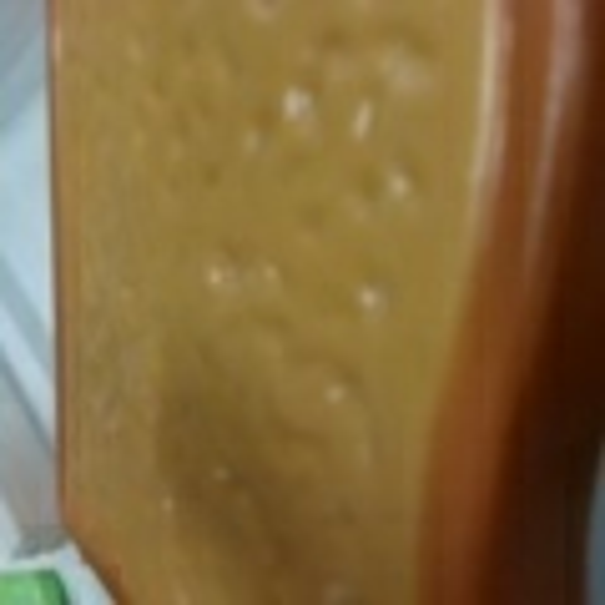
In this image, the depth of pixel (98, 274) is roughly 3.5 inches.
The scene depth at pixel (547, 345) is 1.8 inches.
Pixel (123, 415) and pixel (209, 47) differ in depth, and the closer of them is pixel (209, 47).
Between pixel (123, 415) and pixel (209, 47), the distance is 1.7 inches.
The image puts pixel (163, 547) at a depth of 3.2 inches.
